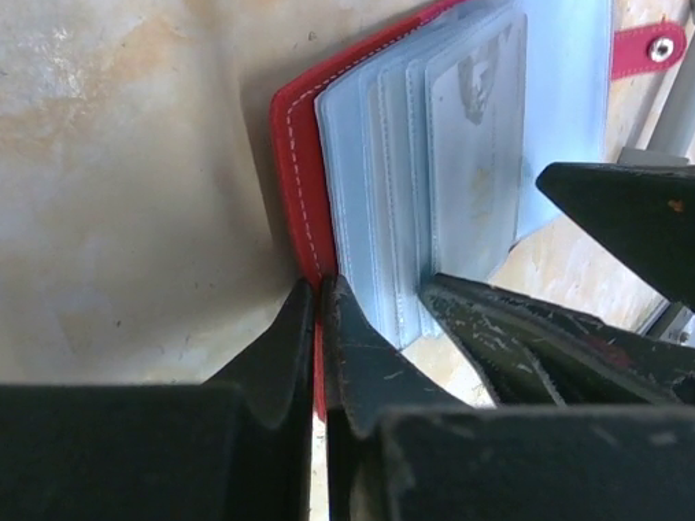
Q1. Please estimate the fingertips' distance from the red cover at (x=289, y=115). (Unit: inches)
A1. 1.8in.

